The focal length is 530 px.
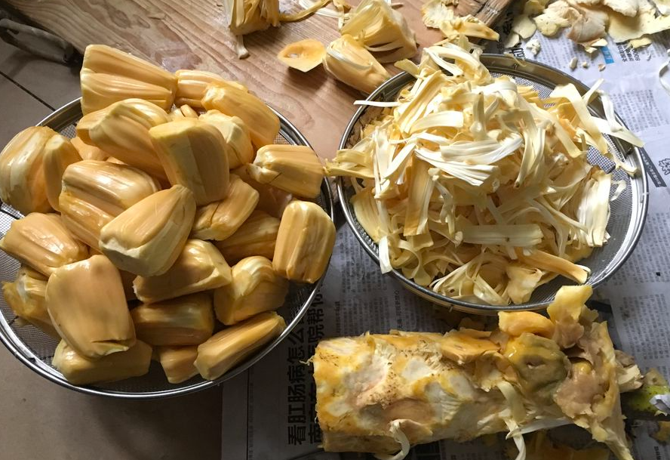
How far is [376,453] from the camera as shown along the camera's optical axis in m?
0.64

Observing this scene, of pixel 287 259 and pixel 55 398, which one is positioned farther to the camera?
pixel 55 398

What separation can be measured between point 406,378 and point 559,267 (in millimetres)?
216

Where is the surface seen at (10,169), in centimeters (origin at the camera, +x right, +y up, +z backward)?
(-33, 6, -55)

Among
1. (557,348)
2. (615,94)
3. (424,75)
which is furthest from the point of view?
(615,94)

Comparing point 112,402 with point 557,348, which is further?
point 112,402

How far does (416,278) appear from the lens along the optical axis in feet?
2.03

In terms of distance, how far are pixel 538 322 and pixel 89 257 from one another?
0.46 m

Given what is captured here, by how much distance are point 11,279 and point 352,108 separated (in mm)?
472

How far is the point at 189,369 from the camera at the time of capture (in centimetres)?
56

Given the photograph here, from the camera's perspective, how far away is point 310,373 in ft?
2.34

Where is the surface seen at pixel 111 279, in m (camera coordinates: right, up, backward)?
(-0.21, -0.05, -0.51)

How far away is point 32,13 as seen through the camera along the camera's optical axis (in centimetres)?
77

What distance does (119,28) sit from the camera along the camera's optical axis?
769 millimetres

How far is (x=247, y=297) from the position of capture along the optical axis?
0.54 meters

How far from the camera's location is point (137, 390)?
0.58m

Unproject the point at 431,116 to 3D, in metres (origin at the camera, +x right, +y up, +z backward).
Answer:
(0.11, 0.13, -0.59)

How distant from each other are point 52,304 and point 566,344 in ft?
1.67

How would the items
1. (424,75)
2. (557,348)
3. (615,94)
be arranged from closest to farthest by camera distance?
1. (557,348)
2. (424,75)
3. (615,94)

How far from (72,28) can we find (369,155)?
0.48m

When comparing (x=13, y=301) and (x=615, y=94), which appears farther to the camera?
(x=615, y=94)

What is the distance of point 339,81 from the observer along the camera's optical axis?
2.46 ft

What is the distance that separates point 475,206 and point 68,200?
43cm
